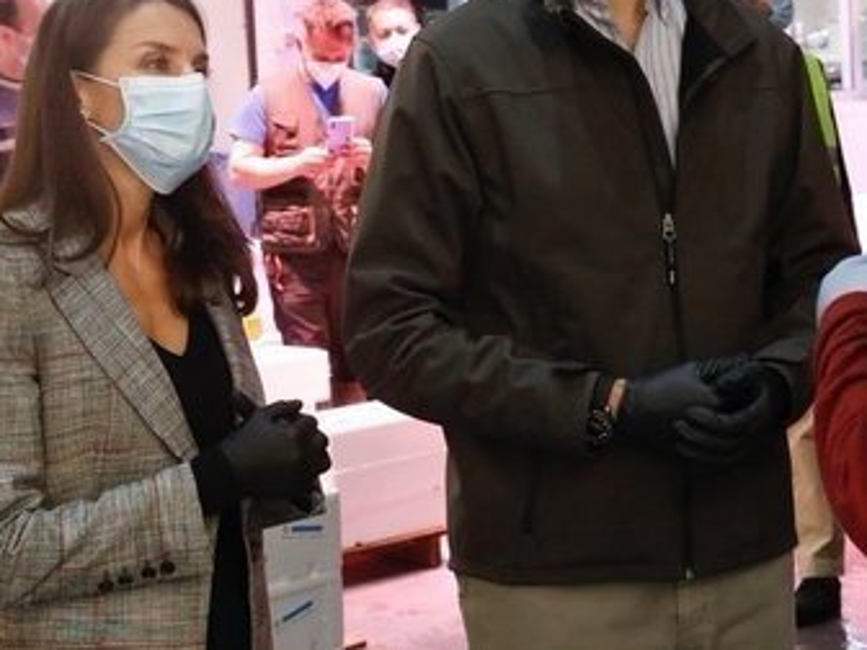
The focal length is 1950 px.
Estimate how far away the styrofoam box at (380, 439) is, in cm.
559.8
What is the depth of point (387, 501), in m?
5.621
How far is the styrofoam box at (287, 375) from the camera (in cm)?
573.0
